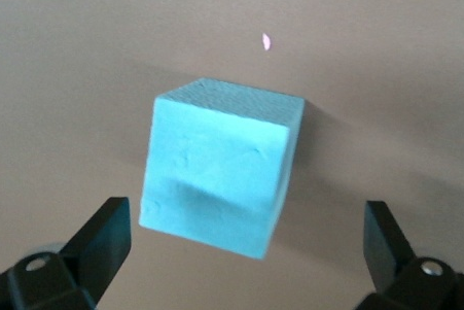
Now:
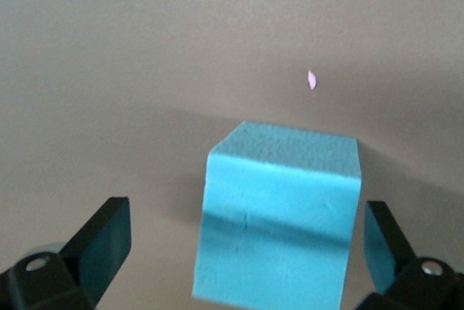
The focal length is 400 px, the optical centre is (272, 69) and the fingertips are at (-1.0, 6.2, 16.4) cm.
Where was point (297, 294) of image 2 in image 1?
[230, 227]
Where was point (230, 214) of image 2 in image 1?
[173, 153]
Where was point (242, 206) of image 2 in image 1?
[183, 146]
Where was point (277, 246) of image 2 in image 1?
[212, 184]
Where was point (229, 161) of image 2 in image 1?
[174, 105]
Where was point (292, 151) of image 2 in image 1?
[236, 102]
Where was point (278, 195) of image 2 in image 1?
[216, 137]
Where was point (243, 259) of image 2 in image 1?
[183, 194]
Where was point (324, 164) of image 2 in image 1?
[261, 113]
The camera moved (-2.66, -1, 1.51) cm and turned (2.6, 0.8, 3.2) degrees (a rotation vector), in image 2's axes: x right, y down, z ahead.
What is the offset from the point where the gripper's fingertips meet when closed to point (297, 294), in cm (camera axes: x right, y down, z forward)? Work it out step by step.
Same point in image 1: (230, 227)
Lens distortion: small
With the camera's turn undone = (230, 227) rotated by (-2.6, -0.8, -3.2) degrees = (233, 251)
Parallax in x = 233 − 297 = -64 px
Pixels from centre = 233 − 272 = -39 px
Depth = (focal length × move right − pixels from centre × move ahead) ÷ parallax = (400 × (-2.66) − (-39) × 1.51) ÷ (-64) = (-1064 − (-58.89)) ÷ (-64) = -1005.11 ÷ (-64) = 15.7 cm
Right of the camera = (x − centre x) × depth ÷ focal length = (297 − 272) × 15.7 ÷ 400 = 1.0 cm
Down from the camera = (y − centre y) × depth ÷ focal length = (294 − 69) × 15.7 ÷ 400 = 8.8 cm
From the fingertips = (right, down, depth) − fingertips = (1.0, 8.8, 15.7) − (-1.0, 6.2, 16.4) = (2.0, 2.6, -0.7) cm
Between the fingers? no
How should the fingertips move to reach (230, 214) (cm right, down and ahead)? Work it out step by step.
Same point in image 1: (173, 153)
Lens distortion: small
With the camera's turn undone = (173, 153) rotated by (-2.6, -0.8, -3.2) degrees = (171, 178)
Parallax in x = 171 − 230 = -59 px
Pixels from centre = 171 − 272 = -101 px
Depth = (focal length × move right − pixels from centre × move ahead) ÷ parallax = (400 × (-2.66) − (-101) × 1.51) ÷ (-59) = (-1064 − (-152.51)) ÷ (-59) = -911.49 ÷ (-59) = 15.4 cm
Right of the camera = (x − centre x) × depth ÷ focal length = (230 − 272) × 15.4 ÷ 400 = -1.6 cm
Down from the camera = (y − centre y) × depth ÷ focal length = (214 − 69) × 15.4 ÷ 400 = 5.6 cm
From the fingertips = (right, down, depth) − fingertips = (-1.6, 5.6, 15.4) − (-1.0, 6.2, 16.4) = (-0.6, -0.6, -1.0) cm
Between the fingers? yes
